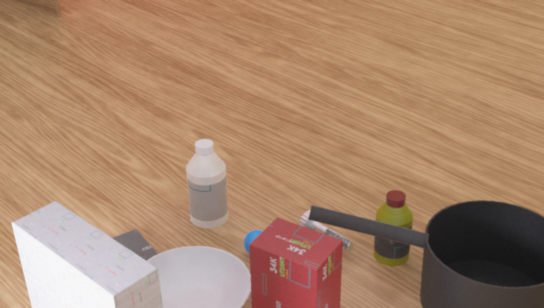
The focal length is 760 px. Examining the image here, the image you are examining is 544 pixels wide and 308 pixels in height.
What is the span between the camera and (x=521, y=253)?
3.814 ft

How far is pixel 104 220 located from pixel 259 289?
0.41 meters

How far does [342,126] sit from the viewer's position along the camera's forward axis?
62.46 inches

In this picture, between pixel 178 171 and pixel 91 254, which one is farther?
pixel 178 171

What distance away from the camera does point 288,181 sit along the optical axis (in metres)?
1.41

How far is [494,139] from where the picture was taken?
1.53 meters

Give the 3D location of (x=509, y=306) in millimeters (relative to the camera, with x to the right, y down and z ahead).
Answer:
(312, 200, 996)

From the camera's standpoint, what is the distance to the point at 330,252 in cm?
97.0

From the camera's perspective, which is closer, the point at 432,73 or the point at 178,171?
the point at 178,171

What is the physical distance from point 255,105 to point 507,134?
536 millimetres

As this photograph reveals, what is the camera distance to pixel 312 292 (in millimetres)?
965

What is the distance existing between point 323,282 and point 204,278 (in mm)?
262

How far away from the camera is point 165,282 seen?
3.802 feet

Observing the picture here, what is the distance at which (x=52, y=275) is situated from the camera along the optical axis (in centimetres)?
83.7

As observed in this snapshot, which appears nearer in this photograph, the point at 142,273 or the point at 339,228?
the point at 142,273

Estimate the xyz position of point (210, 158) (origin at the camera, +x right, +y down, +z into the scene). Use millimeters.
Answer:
(-101, 8, 1242)

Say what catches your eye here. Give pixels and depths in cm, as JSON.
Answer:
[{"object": "bolt", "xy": [324, 230], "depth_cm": 124.0}, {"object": "bottle", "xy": [207, 187], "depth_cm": 124.7}]

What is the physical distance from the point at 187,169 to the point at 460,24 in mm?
1100
